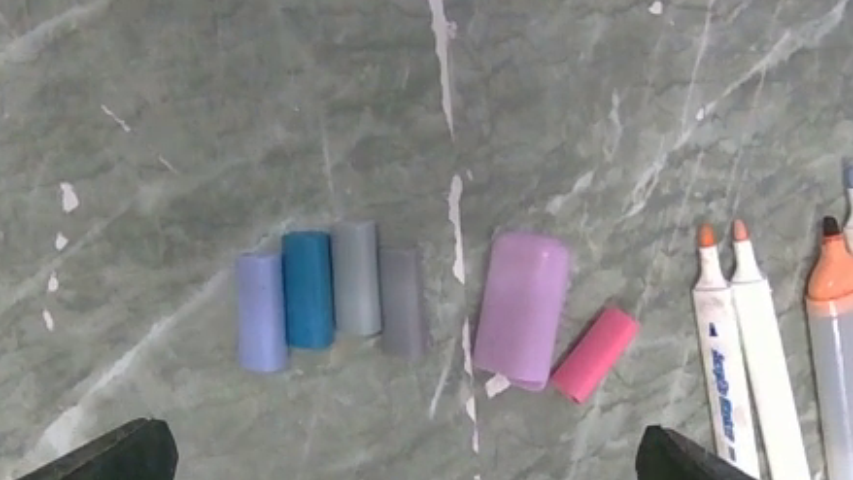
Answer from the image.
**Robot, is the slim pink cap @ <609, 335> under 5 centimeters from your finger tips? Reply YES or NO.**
NO

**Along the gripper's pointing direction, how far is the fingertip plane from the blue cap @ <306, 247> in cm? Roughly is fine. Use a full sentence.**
To be level with the blue cap @ <306, 247>, the gripper must still advance 8 centimeters.

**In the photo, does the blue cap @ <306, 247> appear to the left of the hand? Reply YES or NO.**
YES

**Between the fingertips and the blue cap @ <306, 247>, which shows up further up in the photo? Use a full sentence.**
The blue cap @ <306, 247> is further up in the photo.

